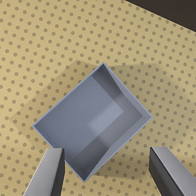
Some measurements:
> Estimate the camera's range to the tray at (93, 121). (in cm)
32.9
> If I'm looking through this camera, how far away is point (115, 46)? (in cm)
34.3
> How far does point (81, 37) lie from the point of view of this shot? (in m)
0.336
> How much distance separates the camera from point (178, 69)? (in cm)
35.5
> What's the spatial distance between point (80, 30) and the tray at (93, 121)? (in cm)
15.4
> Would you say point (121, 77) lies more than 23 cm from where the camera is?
Yes.
